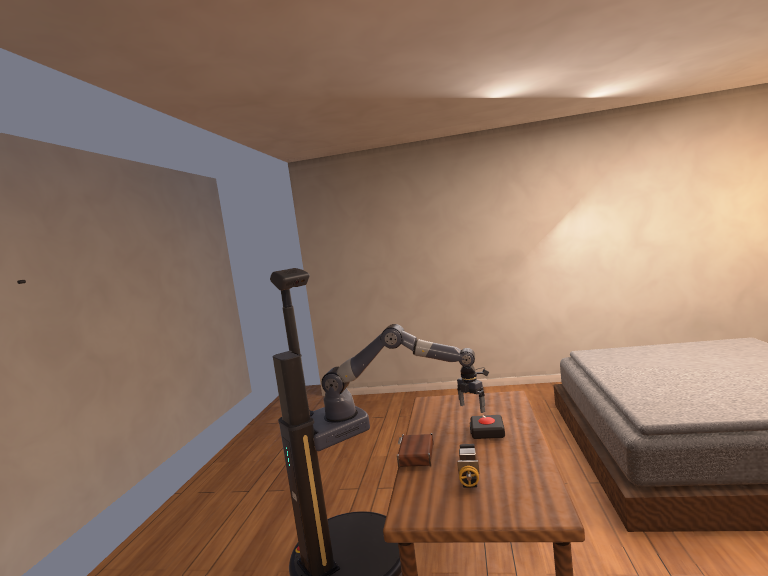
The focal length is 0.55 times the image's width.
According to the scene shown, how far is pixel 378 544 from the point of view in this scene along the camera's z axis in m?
2.105

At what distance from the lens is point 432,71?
2.605 m

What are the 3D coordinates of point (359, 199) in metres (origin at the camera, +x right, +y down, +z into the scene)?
(-0.265, -0.957, 4.668)

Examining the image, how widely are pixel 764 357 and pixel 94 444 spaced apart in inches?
193.13

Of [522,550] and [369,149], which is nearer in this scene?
[522,550]

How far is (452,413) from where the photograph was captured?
2.140 m

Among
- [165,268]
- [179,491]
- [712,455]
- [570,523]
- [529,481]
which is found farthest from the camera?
[165,268]

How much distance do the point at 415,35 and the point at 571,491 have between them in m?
2.788

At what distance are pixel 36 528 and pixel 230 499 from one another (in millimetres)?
1149

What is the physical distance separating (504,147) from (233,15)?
3.217 m

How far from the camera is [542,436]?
1.801 m

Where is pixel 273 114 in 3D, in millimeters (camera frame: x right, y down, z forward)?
(-776, -1218, 3029)

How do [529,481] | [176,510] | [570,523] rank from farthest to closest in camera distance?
[176,510] > [529,481] > [570,523]

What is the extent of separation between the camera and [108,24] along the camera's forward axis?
168.0 cm

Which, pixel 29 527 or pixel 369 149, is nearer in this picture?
pixel 29 527

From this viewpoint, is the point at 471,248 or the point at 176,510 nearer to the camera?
the point at 176,510

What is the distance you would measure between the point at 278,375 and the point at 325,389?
0.791ft

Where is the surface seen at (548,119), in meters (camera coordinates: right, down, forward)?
(1.624, -1.664, 4.262)

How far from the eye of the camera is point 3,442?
2.577 meters

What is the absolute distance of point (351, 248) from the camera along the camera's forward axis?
475.4cm

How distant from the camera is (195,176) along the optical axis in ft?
15.807

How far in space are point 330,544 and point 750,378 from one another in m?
2.781

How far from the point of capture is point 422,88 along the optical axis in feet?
9.470
